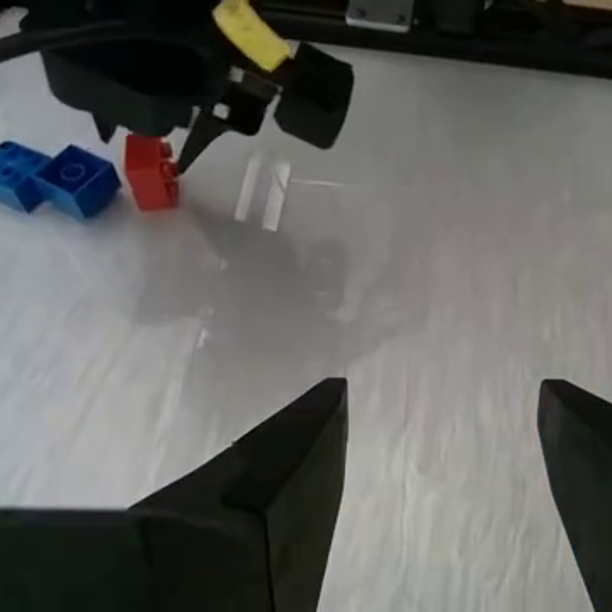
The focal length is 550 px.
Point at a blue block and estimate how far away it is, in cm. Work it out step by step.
Position in the image: (4, 170)
Opposite edges: (0, 203), (22, 146)
Apparent size = √((22 - 0)² + (203 - 146)²) = 61 px
True size ≈ 3.7 cm
Depth = focal length · true size / apparent size = 550 · 3.7 / 61 = 33.4 cm
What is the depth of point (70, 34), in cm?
18.8
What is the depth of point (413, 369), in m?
0.290
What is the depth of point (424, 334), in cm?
30.2
